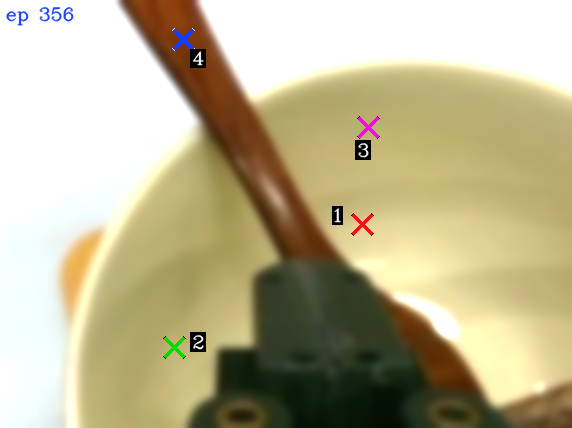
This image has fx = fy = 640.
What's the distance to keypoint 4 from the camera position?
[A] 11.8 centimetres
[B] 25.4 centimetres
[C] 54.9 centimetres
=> [A]
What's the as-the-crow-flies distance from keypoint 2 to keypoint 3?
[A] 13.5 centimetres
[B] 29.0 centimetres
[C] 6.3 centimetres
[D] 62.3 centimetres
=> [C]
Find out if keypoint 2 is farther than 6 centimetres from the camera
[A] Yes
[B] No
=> [A]
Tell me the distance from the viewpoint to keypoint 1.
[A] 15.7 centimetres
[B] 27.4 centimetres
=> [A]
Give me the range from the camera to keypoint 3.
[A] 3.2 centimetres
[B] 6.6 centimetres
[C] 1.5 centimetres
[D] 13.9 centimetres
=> [D]
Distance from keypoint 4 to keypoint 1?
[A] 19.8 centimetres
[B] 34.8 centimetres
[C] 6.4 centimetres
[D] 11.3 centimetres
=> [C]
